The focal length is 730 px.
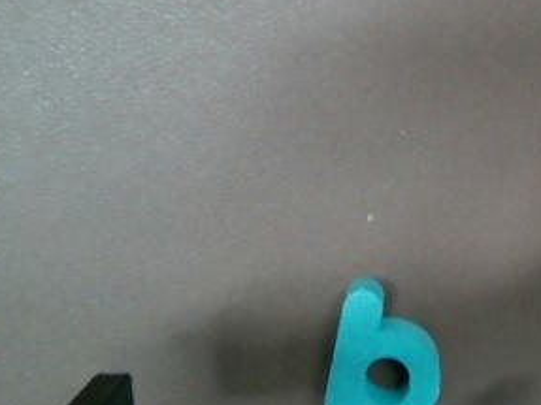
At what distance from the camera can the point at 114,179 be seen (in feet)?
0.575

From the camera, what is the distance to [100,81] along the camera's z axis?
0.170m

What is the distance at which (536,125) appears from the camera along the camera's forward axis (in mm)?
150

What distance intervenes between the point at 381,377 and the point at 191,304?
0.047 metres

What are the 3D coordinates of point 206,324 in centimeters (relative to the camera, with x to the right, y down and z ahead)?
(-1.4, 2.8, 17.9)

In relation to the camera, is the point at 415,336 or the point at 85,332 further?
the point at 85,332

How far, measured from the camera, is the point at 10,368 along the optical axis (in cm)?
19.3

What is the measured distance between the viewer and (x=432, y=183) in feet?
0.519

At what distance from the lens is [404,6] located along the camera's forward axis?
151 millimetres

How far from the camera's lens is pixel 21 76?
174 millimetres

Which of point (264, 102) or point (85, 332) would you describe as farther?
point (85, 332)

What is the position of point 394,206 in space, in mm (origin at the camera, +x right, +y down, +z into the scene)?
(28, 1, 162)

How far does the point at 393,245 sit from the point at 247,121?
1.68 inches

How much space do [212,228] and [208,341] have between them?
0.090 feet

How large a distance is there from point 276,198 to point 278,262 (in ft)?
0.049

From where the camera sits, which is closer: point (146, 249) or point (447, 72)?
point (447, 72)

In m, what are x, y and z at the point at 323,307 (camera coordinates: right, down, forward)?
(0.013, 0.024, 0.171)

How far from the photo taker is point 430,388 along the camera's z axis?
162mm

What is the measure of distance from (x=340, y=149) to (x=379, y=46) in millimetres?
24

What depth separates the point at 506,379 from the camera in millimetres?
165

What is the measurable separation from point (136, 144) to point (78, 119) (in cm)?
1.4
